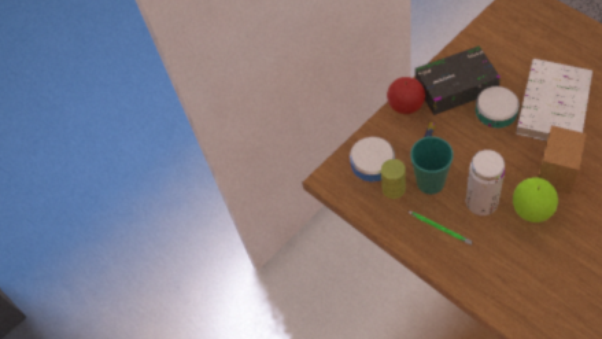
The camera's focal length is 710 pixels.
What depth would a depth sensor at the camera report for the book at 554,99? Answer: 4.4 feet
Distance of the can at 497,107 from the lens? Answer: 4.4 feet
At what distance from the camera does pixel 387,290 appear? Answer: 7.0 feet
